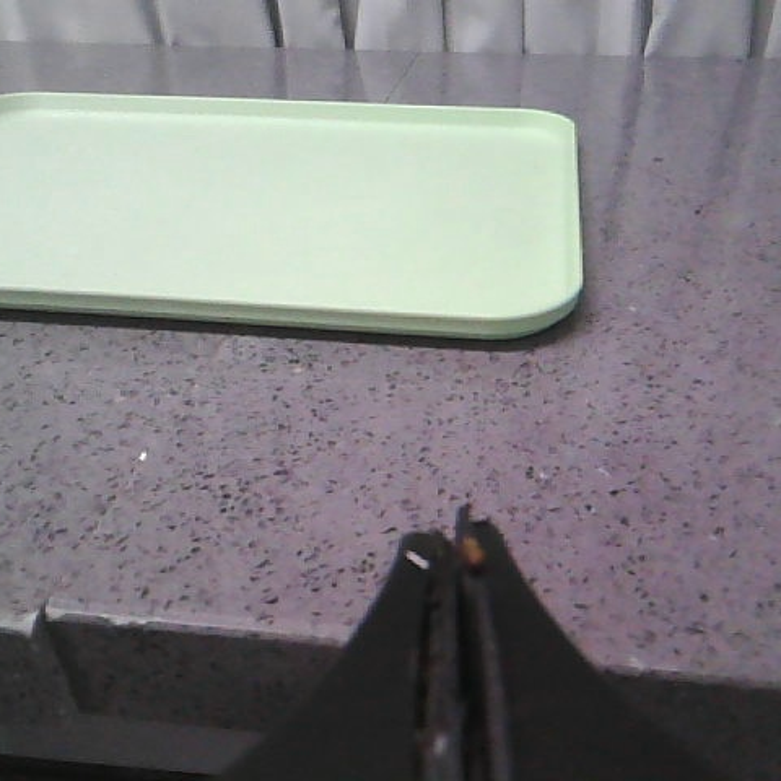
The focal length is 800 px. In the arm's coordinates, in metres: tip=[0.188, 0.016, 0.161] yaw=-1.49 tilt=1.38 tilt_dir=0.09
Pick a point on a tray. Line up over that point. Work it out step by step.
Tray: pixel (277, 212)
Where the gripper would land: below the image
Offset right in the image ≈ -0.083 m
Offset up in the image ≈ 0.284 m
Image right, in the arm's axes = (cos(yaw), sin(yaw)) = (cos(-1.49), sin(-1.49)) = (0.081, -0.997)
Image up, in the arm's axes = (-sin(yaw), cos(yaw)) = (0.997, 0.081)
Move = offset right * image right + offset up * image up = -0.083 * (0.081, -0.997) + 0.284 * (0.997, 0.081) = (0.276, 0.106) m
Goal = tip + move = (0.188, 0.016) + (0.276, 0.106) = (0.464, 0.122) m
Length of the move = sqrt(0.276^2 + 0.106^2) = 0.296 m
Lined up to begin with (within 0.02 m)? 0.296 >= 0.02, so no
